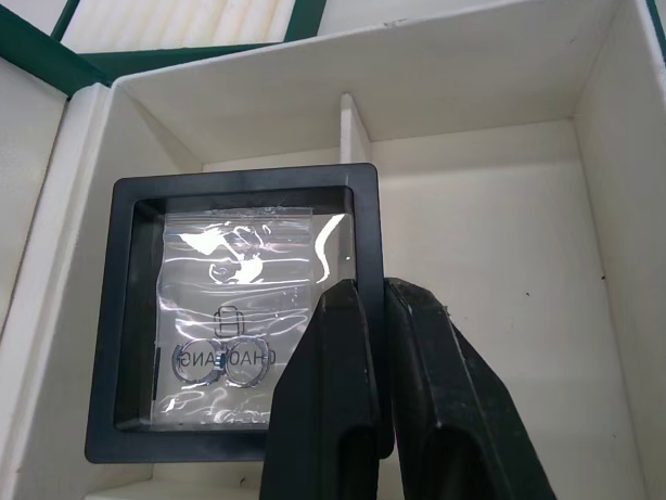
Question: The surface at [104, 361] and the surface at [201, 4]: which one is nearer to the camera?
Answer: the surface at [104, 361]

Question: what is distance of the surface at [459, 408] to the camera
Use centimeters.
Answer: about 6.0 centimeters

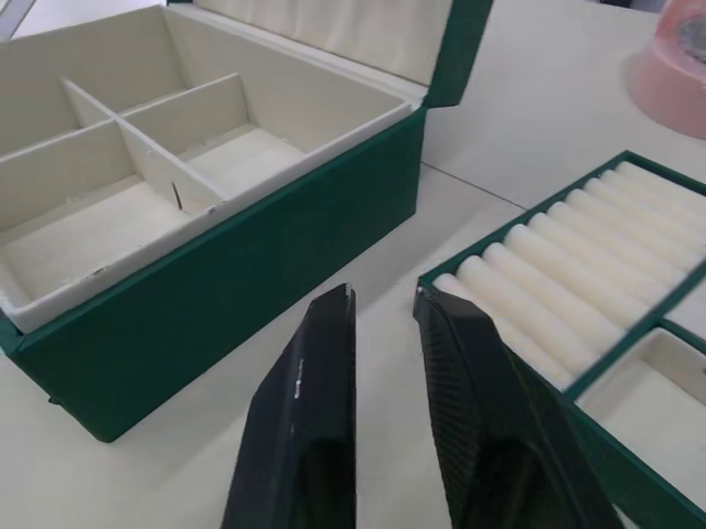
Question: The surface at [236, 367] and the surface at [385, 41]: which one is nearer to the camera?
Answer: the surface at [236, 367]

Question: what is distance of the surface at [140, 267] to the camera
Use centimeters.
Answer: about 12.0 centimeters

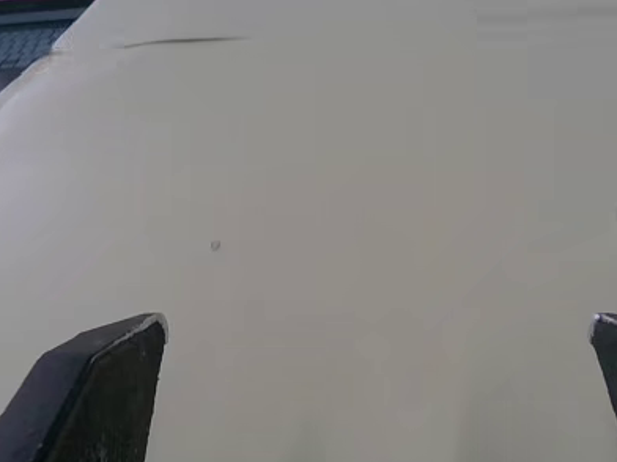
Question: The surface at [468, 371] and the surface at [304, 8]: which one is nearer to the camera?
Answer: the surface at [468, 371]

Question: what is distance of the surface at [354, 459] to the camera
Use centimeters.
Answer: about 13.9 centimeters

